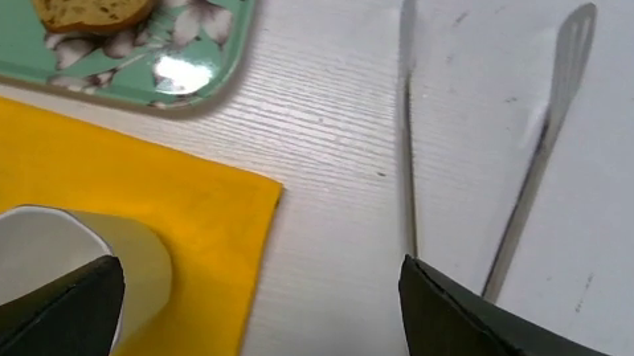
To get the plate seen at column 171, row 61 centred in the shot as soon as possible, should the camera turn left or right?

Left.

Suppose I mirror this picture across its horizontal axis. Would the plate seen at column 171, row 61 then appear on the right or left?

Left.

